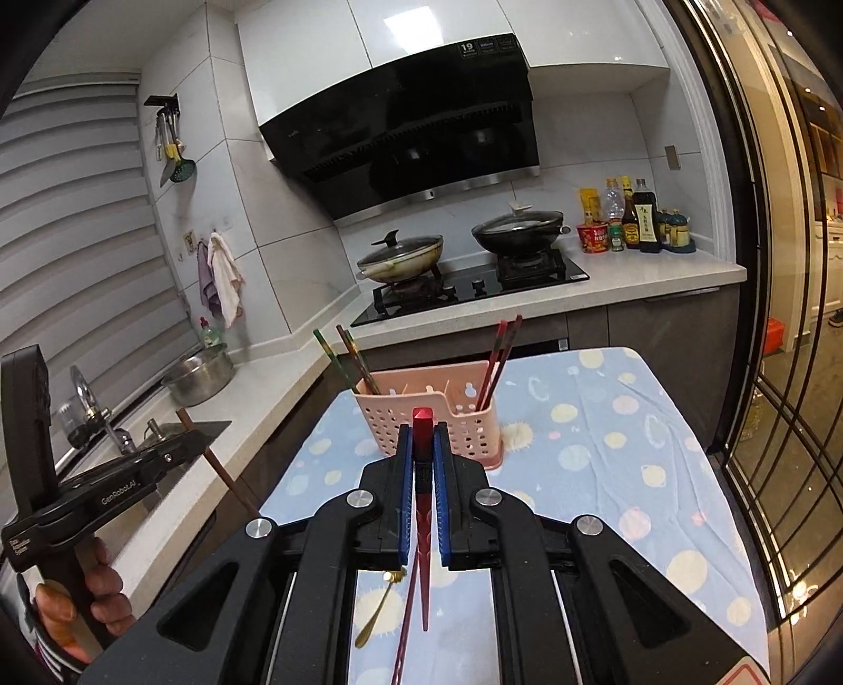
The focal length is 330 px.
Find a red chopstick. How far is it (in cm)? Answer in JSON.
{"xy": [505, 358], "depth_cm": 39.9}
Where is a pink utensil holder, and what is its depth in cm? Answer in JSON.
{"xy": [440, 381], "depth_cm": 45.9}
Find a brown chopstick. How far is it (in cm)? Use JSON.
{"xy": [346, 339], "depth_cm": 48.0}
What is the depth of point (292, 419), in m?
0.737
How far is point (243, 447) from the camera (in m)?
0.565
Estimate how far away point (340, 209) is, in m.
1.254
